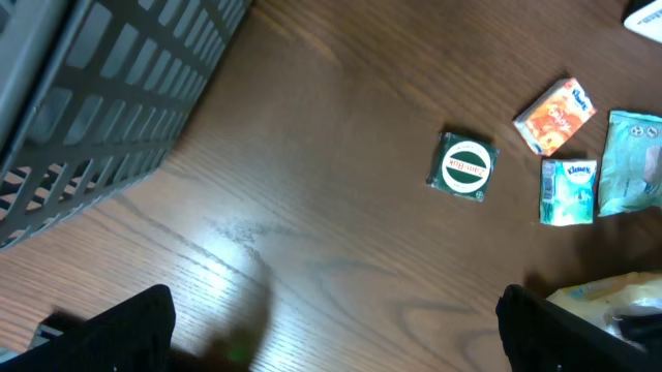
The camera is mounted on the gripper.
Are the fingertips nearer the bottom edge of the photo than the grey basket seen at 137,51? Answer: Yes.
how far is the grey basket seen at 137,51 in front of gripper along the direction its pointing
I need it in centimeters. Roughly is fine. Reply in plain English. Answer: Moving straight along its axis, the tool tip reaches the level of the grey basket seen at 137,51 after 11 cm.
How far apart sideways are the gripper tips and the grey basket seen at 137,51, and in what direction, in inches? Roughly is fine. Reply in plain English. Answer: The sideways correction needed to align the end effector with the grey basket seen at 137,51 is 4 in left.
